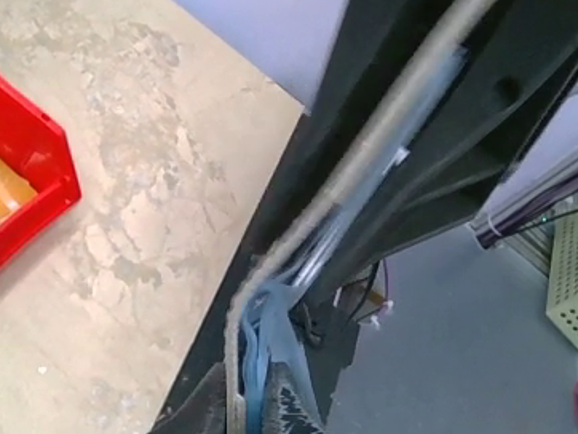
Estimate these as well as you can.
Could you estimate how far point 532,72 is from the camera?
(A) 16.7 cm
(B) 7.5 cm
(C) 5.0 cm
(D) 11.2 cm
(A) 16.7 cm
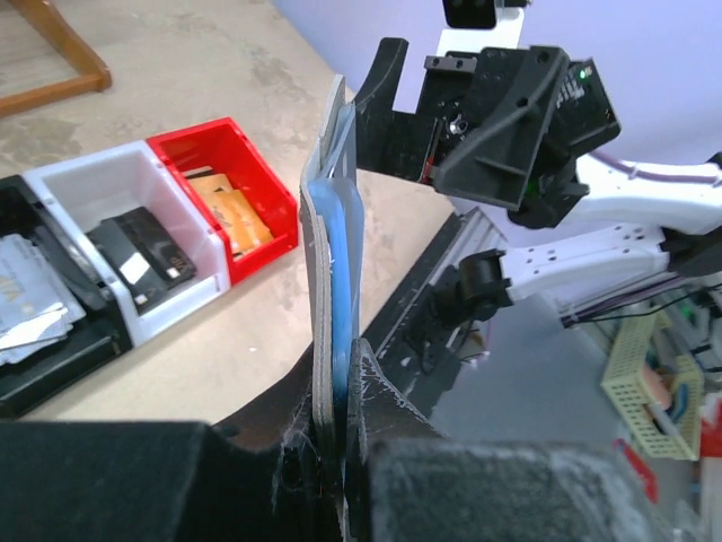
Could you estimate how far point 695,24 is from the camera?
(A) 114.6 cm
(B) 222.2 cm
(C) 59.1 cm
(C) 59.1 cm
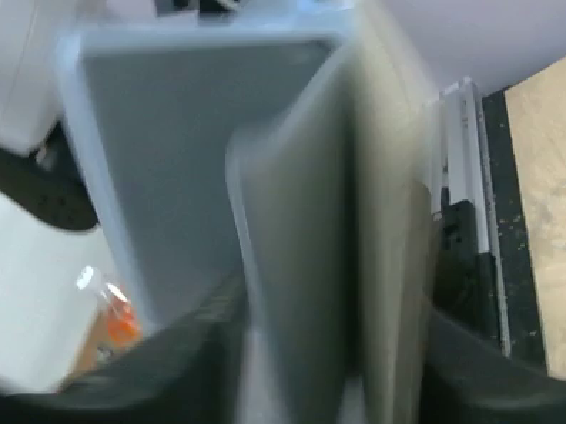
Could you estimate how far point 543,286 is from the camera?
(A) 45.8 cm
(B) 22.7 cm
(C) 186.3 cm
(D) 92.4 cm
(A) 45.8 cm
